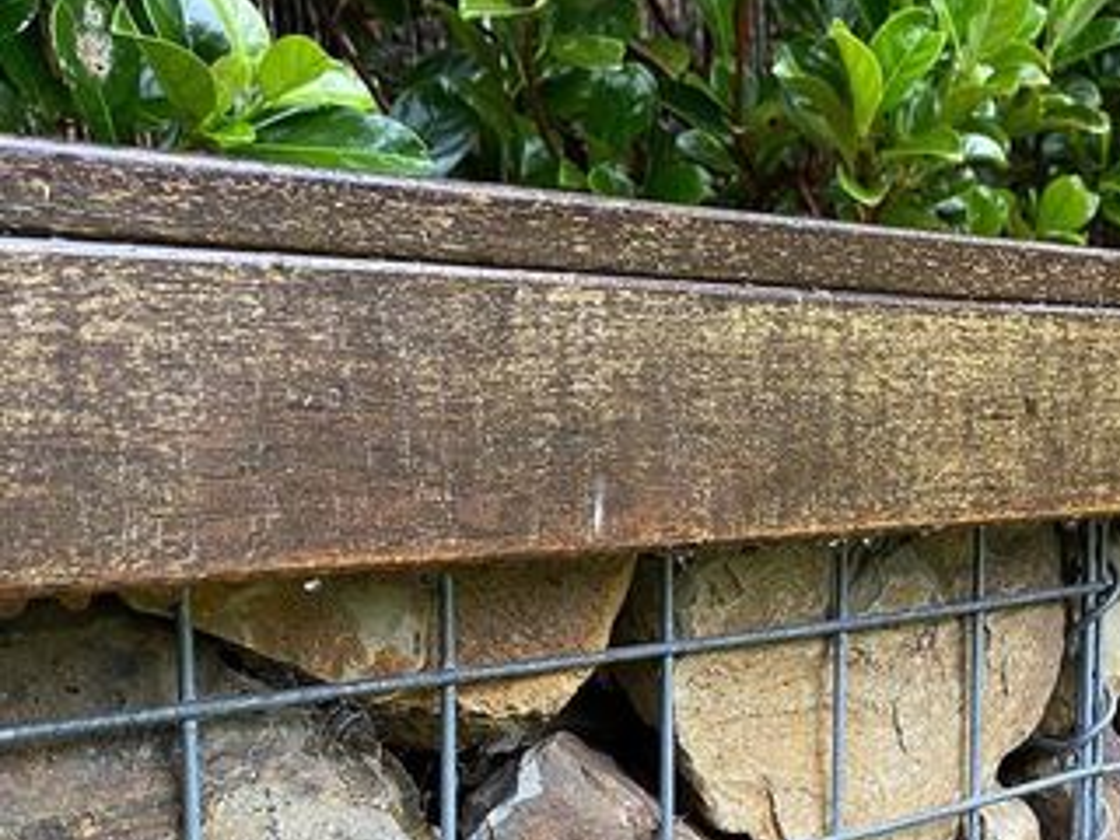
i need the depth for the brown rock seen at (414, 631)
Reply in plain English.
The brown rock seen at (414, 631) appears at a camera distance of 104.8 cm.

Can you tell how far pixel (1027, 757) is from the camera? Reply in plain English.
Seen from the camera, pixel (1027, 757) lies at a depth of 135.9 cm.

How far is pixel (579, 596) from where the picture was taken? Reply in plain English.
The range from the camera to pixel (579, 596) is 109.4 cm.

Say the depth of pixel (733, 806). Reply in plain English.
Pixel (733, 806) is at a depth of 116.6 cm.

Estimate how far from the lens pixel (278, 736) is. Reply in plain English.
Measured from the camera, pixel (278, 736) is 102.9 cm away.

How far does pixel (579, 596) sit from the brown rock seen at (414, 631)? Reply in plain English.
The actual distance between the brown rock seen at (414, 631) and pixel (579, 596) is close to 7.1 cm.

